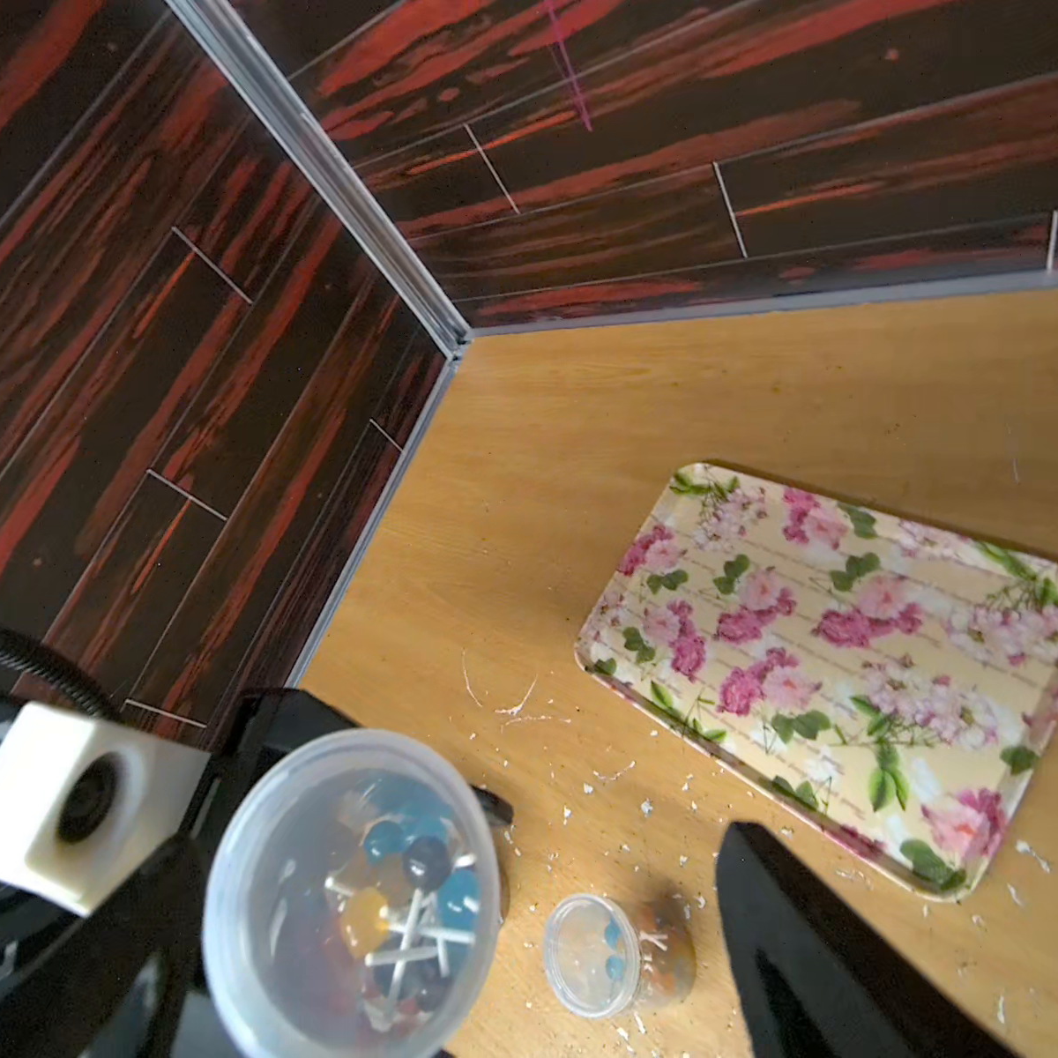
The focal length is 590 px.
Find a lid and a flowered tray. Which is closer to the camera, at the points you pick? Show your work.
Lid: pixel (590, 938), depth ≈ 33.8 cm
Flowered tray: pixel (854, 648), depth ≈ 42.3 cm
Comparison: 33.8 < 42.3
Answer: lid
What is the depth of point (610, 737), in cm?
50.0
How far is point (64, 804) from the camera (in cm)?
13.1
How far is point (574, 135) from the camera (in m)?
0.574
